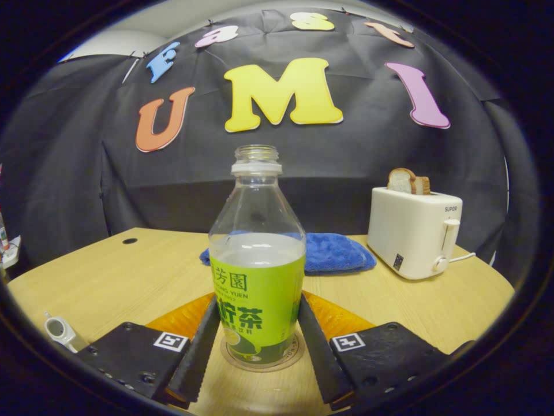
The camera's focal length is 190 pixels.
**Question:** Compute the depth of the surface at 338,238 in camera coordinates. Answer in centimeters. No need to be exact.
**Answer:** It's roughly 42 cm from the lens.

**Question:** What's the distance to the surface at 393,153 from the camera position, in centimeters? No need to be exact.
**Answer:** It's 43 cm away.

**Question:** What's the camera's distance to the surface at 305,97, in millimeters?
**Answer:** 469 mm or so.

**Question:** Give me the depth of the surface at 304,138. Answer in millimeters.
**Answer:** 489 mm or so.

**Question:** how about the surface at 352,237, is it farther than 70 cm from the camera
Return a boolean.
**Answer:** False

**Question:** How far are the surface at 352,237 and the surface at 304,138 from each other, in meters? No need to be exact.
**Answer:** roughly 0.34 m

